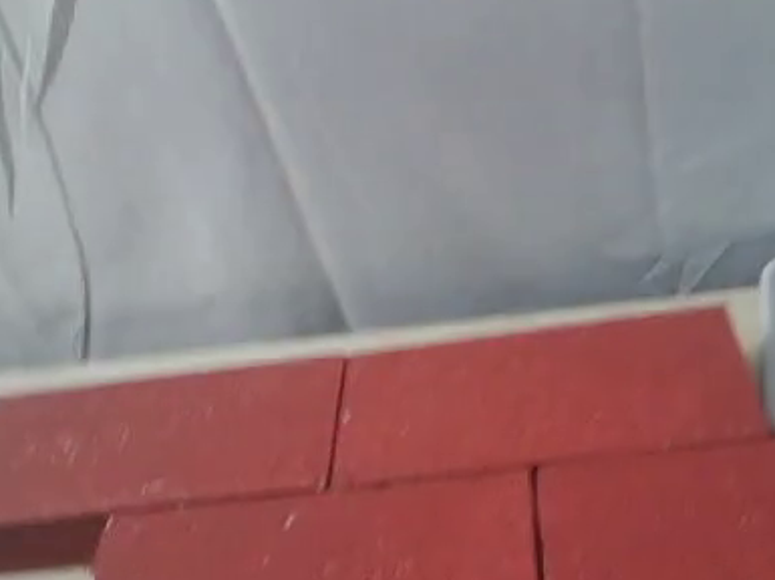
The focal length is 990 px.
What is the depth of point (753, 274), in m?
0.731
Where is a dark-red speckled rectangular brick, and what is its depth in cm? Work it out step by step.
Position in the image: (655, 383)
Edges: (341, 418), (749, 372)
Size in the image = √((749 - 341)² + (418 - 372)²) = 411 px
True size ≈ 23.7 cm
Depth = focal length × true size / size in the image = 990 × 23.7 / 411 = 57.1 cm
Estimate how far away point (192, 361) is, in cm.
76.2
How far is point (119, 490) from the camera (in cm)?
57.8
